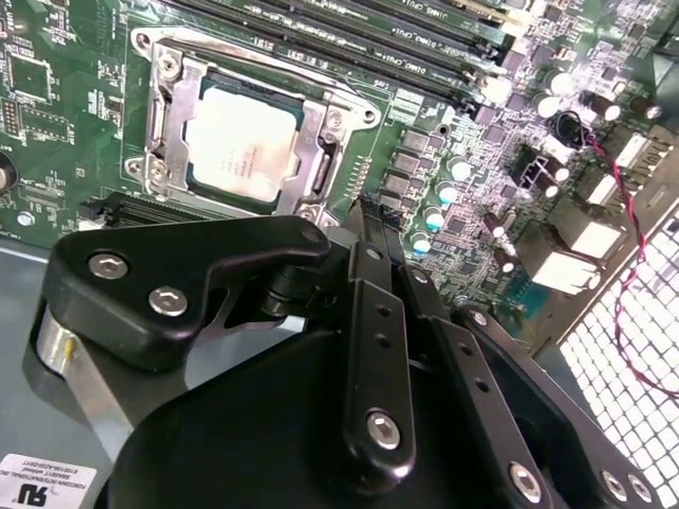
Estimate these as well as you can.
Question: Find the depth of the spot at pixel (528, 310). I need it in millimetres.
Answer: Roughly 220 mm

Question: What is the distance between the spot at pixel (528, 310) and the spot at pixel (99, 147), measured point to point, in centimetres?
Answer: Roughly 22.4 cm

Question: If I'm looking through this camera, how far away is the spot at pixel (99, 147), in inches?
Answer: Roughly 7.4 in

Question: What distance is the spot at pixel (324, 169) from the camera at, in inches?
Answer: Roughly 7.3 in

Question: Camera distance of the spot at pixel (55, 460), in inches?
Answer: Roughly 5.7 in

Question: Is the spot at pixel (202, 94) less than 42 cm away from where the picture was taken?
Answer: Yep

